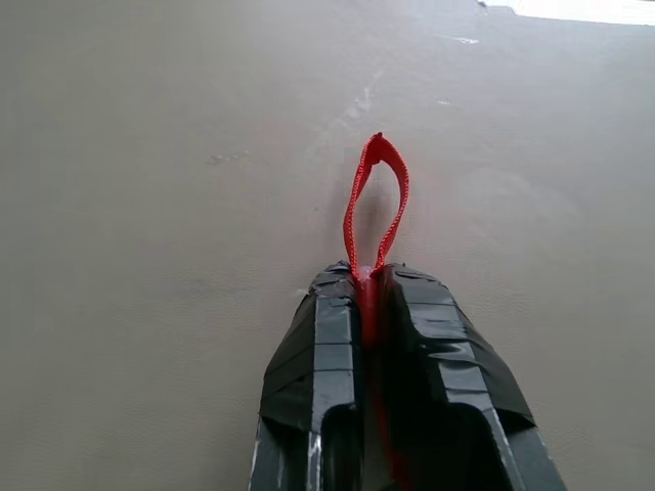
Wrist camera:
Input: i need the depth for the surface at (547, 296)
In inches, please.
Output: 4.5 in
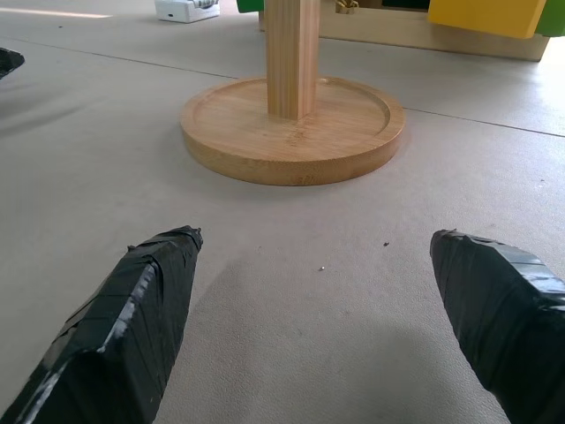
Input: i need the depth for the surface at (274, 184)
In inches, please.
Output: 6.7 in
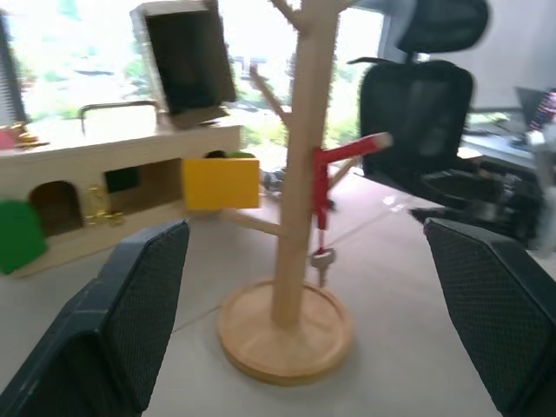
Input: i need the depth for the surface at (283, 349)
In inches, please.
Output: 11.2 in
